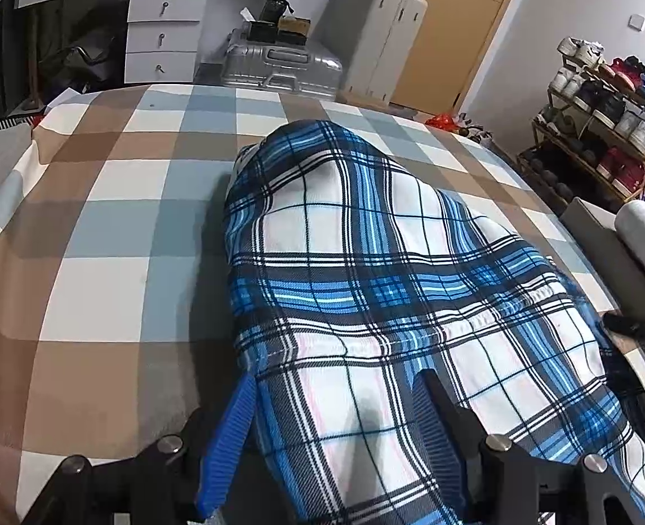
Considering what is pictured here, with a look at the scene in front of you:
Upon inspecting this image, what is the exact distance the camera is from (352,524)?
0.093 meters

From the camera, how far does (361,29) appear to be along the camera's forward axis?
1.324 meters

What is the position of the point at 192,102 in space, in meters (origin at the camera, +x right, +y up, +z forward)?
(-0.162, 0.202, 0.386)

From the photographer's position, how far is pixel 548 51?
60.45 inches

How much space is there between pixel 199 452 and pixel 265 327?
6.8cm

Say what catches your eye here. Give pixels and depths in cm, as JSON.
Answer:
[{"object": "silver suitcase", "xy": [282, 64], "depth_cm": 118.0}, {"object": "checked bed cover", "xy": [78, 243], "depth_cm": 18.9}, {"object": "shoe rack", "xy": [609, 131], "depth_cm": 103.0}, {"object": "grey cabinet", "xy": [377, 48], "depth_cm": 139.3}]

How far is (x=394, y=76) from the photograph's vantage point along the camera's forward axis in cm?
152.3

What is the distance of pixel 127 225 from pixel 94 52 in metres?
1.610

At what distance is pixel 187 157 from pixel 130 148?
6.1 cm

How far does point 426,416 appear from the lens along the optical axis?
0.319 ft

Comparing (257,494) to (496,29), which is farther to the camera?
(496,29)

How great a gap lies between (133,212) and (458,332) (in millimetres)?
222

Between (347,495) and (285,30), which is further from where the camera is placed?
(285,30)

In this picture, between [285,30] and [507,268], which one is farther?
[285,30]

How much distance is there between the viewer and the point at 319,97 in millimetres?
1309

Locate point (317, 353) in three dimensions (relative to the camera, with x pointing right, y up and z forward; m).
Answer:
(-0.002, -0.035, 0.131)

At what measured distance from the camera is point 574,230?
1.413 ft

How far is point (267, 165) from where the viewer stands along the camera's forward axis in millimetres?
205
